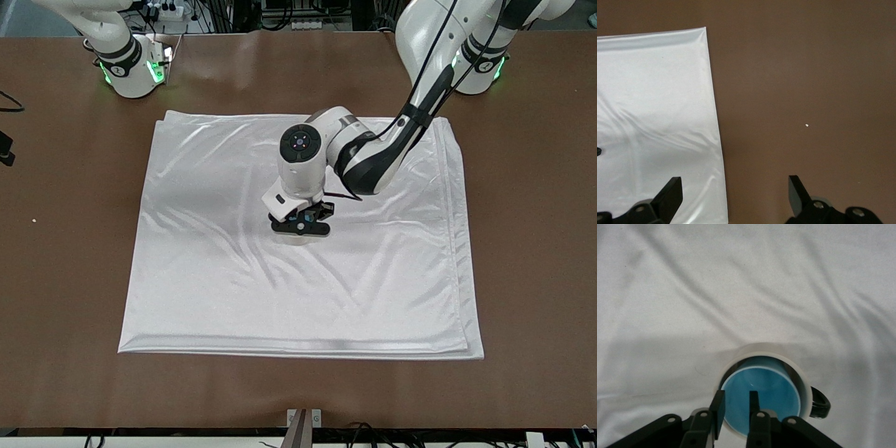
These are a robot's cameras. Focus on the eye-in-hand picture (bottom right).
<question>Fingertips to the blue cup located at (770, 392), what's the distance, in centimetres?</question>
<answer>About 8.3 cm from the blue cup located at (770, 392).</answer>
